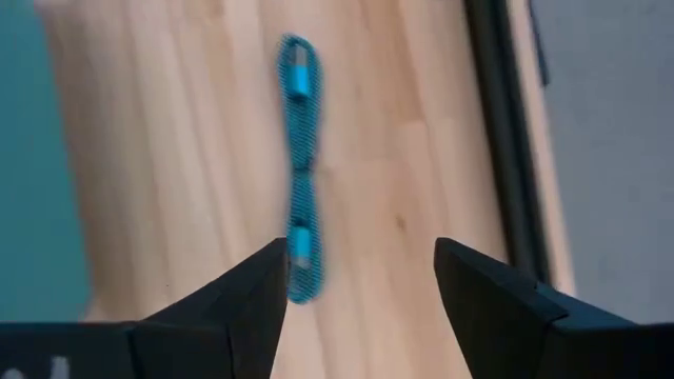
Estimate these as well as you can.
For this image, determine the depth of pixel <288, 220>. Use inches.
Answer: 9.0 inches.
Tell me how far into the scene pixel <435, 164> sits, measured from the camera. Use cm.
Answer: 23.0 centimeters.
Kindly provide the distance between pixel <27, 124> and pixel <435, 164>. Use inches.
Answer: 10.9 inches.
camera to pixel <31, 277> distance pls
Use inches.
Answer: 9.1 inches.
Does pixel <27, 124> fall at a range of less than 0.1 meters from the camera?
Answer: No.
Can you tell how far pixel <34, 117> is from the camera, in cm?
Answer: 23.1 centimeters.
